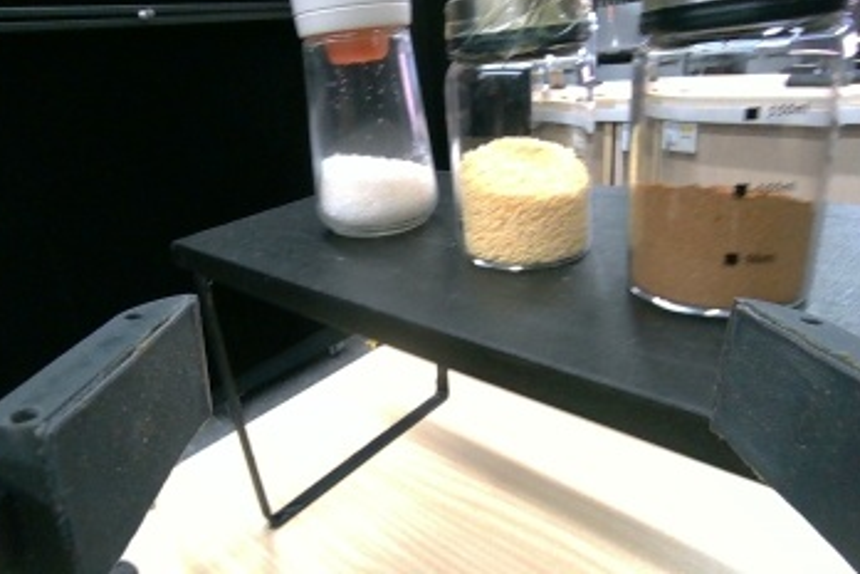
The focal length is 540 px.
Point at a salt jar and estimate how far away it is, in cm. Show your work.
Location: (369, 134)
Edges: (309, 111), (420, 97)
Apparent size = √((420 - 309)² + (111 - 97)²) = 112 px
Real size ≈ 5.6 cm
Distance from the camera = focal length · real size / apparent size = 540 · 5.6 / 112 = 27.0 cm
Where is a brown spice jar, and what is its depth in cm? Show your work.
Location: (717, 238)
Edges: (719, 308), (723, 187)
Apparent size = √((723 - 719)² + (308 - 187)²) = 121 px
Real size ≈ 3.9 cm
Distance from the camera = focal length · real size / apparent size = 540 · 3.9 / 121 = 17.4 cm
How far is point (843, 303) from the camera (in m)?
0.173
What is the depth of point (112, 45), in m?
1.067
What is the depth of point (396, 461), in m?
0.441
